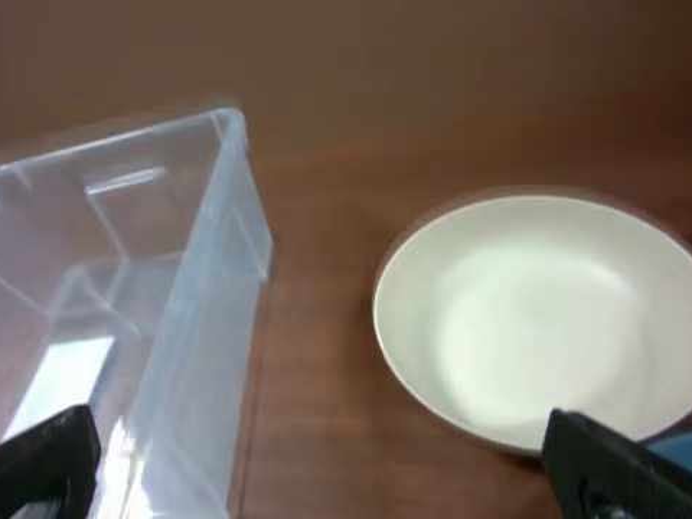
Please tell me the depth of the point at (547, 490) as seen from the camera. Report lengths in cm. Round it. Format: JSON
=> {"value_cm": 26}
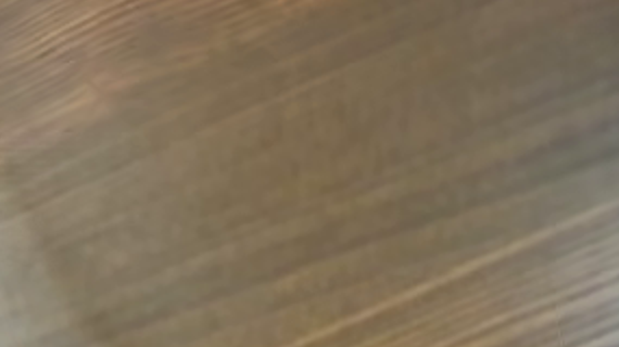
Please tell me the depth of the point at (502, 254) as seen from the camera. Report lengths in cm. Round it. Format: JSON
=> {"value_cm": 29}
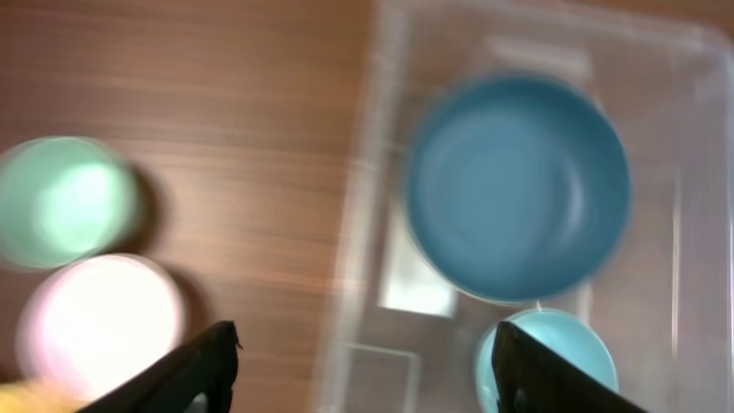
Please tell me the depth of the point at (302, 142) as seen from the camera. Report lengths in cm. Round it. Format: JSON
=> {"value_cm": 39}
